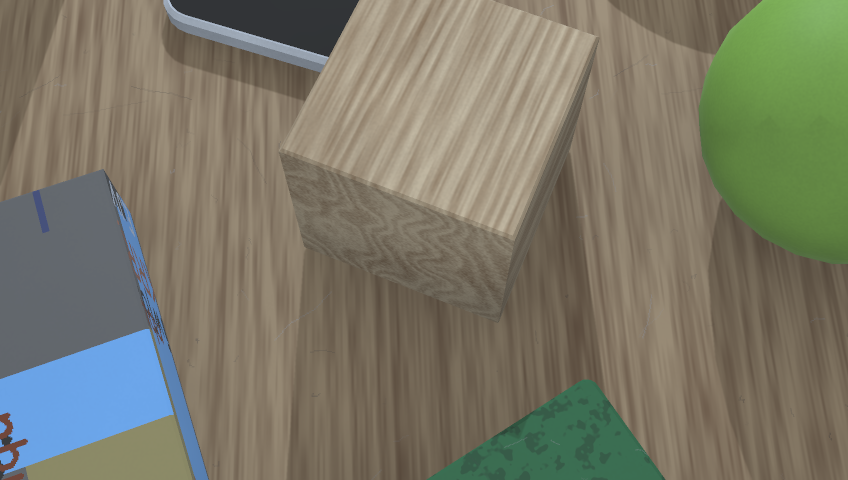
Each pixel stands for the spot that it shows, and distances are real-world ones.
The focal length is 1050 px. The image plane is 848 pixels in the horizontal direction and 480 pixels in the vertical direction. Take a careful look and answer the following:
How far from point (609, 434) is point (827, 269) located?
95 mm

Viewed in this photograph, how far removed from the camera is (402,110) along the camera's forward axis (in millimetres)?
243

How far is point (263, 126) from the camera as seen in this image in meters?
0.307

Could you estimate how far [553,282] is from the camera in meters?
0.288

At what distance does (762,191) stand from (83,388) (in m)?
0.167

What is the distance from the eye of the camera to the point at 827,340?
0.922 ft

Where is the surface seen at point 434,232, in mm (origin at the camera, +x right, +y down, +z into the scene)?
(2, -2, 245)

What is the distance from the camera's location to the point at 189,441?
25.4 cm

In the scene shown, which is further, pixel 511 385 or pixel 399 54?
pixel 511 385

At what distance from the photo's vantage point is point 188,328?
0.927 feet

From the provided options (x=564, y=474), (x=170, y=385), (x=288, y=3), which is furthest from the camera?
(x=288, y=3)

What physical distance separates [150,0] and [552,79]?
14.3 centimetres

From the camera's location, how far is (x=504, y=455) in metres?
0.233

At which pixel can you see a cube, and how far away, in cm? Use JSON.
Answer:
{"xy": [437, 143], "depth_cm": 24.0}

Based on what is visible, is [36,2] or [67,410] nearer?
[67,410]

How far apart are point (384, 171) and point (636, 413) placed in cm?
9.5

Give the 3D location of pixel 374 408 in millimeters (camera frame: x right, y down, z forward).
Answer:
(-13, 44, 274)

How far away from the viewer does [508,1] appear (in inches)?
12.76
